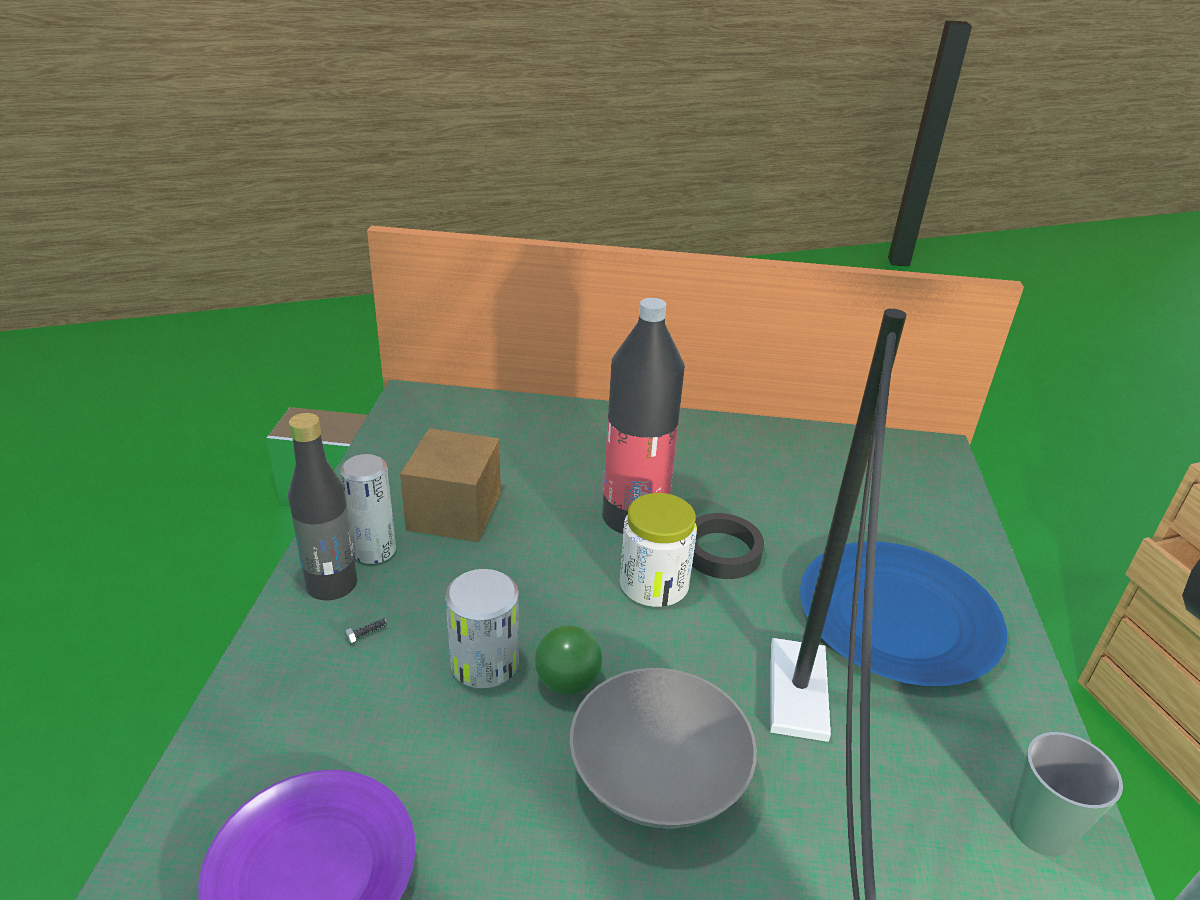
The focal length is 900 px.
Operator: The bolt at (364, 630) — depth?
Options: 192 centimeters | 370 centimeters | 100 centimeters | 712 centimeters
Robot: 100 centimeters
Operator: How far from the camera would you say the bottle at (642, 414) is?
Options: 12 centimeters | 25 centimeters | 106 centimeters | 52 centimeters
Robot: 106 centimeters
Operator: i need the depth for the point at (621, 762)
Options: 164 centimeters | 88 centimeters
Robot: 88 centimeters
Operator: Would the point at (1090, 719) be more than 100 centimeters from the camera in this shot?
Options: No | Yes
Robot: Yes
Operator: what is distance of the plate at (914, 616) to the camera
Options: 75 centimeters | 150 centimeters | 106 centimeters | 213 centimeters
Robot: 106 centimeters
